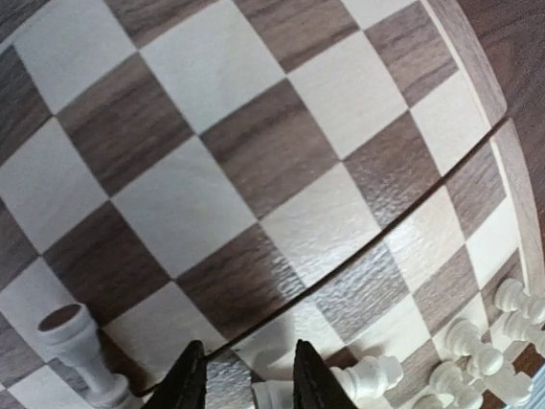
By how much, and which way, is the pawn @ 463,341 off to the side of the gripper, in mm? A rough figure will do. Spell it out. eighty-nine millimetres to the right
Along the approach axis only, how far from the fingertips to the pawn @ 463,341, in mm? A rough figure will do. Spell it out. six millimetres
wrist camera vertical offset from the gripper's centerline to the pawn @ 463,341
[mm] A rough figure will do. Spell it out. fourteen millimetres down
